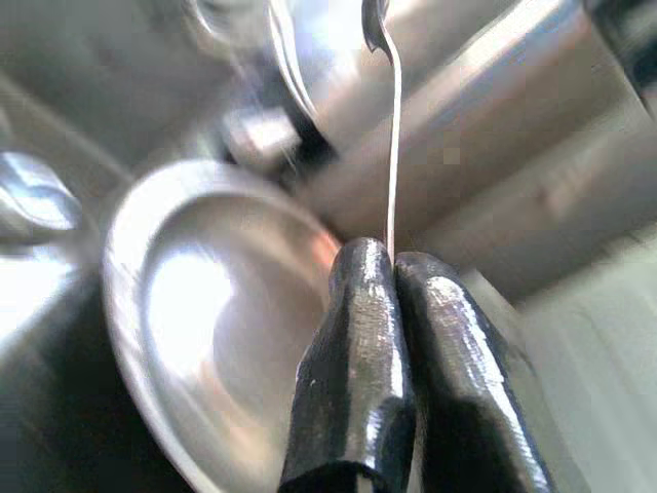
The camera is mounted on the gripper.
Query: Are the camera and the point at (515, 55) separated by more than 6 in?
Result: yes
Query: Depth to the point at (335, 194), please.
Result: I'd say 33.1 cm.
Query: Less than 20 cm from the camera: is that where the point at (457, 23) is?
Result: no
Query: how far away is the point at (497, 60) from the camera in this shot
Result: Close to 28.5 cm.
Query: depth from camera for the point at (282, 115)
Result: 39.4 cm.
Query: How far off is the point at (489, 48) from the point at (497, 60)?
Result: Looks like 2.4 cm.
